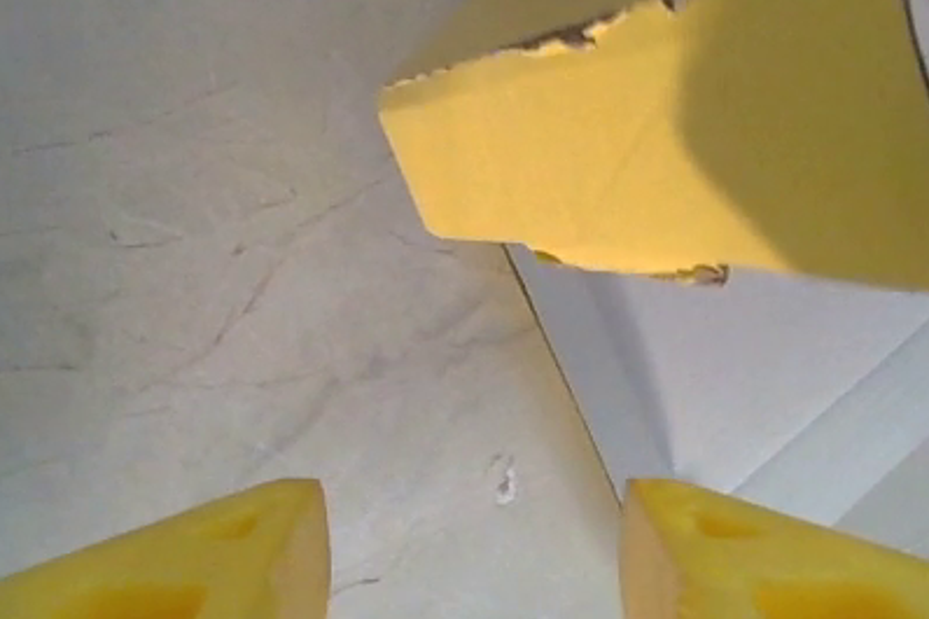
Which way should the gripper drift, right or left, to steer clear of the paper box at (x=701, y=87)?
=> Left.
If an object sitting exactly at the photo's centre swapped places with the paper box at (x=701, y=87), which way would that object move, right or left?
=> Right.
